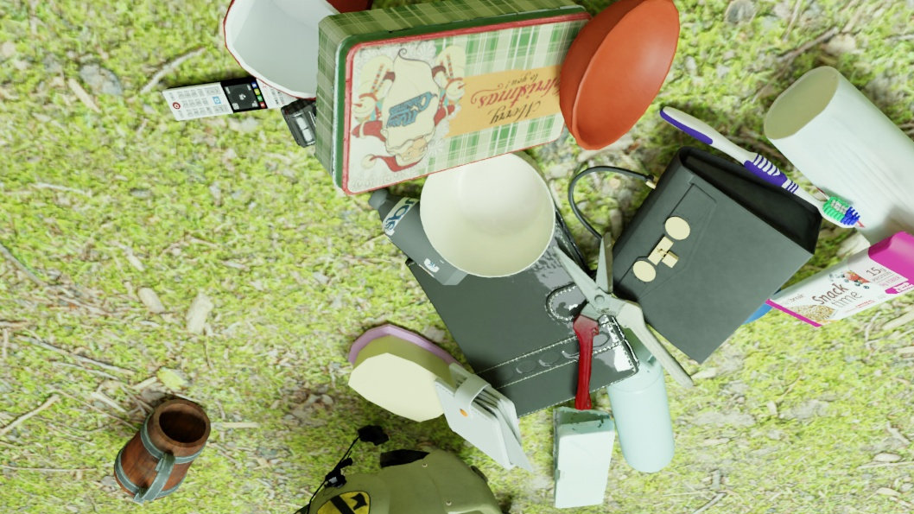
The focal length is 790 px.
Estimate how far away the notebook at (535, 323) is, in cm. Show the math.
Opposite edges: (407, 260), (636, 369)
Actual span parallel to the image plane ≈ 25.1 cm
Span in pixels = √((636 − 407)² + (369 − 260)²) = 254 px
Depth = focal length × actual span ÷ span in pixels = 790 × 25.1 ÷ 254 = 78.1 cm
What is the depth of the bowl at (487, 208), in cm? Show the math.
Opposite edges: (419, 215), (555, 215)
Actual span parallel to the image plane ≈ 11.7 cm
Span in pixels = 555 − 419 = 136 px
Depth = focal length × actual span ÷ span in pixels = 790 × 11.7 ÷ 136 = 68.0 cm
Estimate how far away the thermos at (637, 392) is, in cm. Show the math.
Opposite edges: (627, 330), (650, 472)
Actual span parallel to the image plane ≈ 16.4 cm
Span in pixels = √((650 − 627)² + (472 − 330)²) = 144 px
Depth = focal length × actual span ÷ span in pixels = 790 × 16.4 ÷ 144 = 90.0 cm
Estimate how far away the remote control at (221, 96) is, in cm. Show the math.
Opposite edges: (172, 113), (295, 98)
Actual span parallel to the image plane ≈ 10.1 cm
Span in pixels = √((295 − 172)² + (113 − 98)²) = 124 px
Depth = focal length × actual span ÷ span in pixels = 790 × 10.1 ÷ 124 = 64.3 cm
